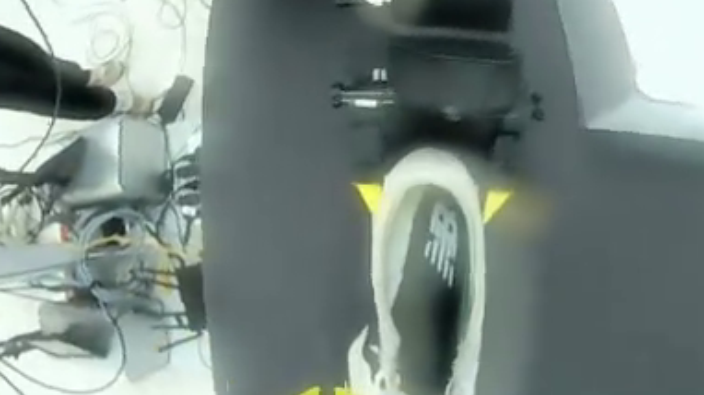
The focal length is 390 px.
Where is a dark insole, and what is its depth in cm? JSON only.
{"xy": [432, 290], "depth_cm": 30.2}
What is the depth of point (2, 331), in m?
1.690
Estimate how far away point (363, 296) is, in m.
0.344
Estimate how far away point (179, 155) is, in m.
1.097
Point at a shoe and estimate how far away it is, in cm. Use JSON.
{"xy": [408, 261], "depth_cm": 30.2}
